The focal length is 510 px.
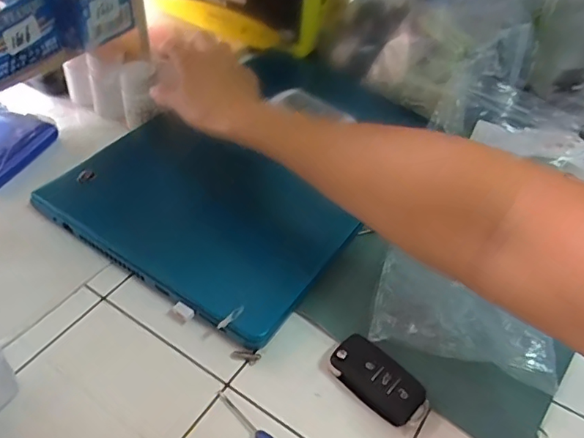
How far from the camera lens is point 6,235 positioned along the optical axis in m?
0.425

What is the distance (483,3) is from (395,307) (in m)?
0.351

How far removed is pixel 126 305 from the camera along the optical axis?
0.384m

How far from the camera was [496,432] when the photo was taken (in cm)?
33.1

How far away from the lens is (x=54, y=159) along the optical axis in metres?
0.500

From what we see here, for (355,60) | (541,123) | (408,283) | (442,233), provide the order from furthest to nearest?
(355,60) > (541,123) > (408,283) > (442,233)

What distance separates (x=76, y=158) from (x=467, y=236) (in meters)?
0.390

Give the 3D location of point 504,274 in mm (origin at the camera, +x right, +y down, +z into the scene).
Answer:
(111, 29, 267)

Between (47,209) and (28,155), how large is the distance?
0.076 m

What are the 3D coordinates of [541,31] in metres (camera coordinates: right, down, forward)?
(0.276, -0.207, 0.563)

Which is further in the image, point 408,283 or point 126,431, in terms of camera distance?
point 408,283

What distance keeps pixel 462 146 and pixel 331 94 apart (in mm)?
385

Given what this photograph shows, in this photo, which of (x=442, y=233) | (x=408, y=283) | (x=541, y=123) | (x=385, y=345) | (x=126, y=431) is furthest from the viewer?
(x=541, y=123)

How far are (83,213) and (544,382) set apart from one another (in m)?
0.363

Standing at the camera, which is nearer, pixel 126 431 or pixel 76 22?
pixel 126 431

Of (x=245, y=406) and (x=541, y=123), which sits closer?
(x=245, y=406)

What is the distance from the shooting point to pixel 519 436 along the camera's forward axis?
330 millimetres

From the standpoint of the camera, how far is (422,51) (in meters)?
0.519

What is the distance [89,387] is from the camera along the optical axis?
340mm

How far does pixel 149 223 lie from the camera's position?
1.382ft

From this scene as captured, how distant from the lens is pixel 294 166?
36.7cm

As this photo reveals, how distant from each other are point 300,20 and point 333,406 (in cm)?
44.1

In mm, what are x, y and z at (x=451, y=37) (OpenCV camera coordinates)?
(158, -179, 505)
